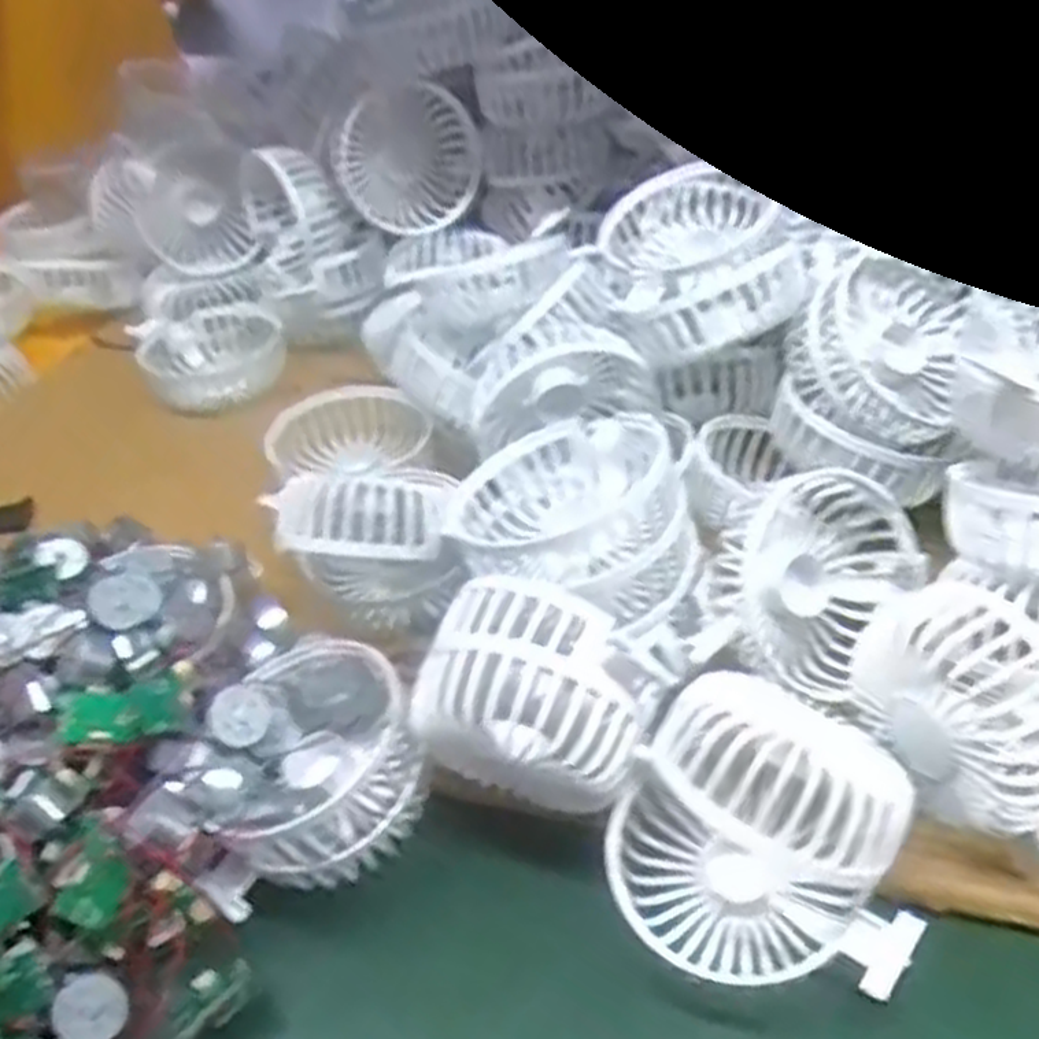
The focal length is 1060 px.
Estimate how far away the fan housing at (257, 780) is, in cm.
40.7
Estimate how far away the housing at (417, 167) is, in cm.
65.4
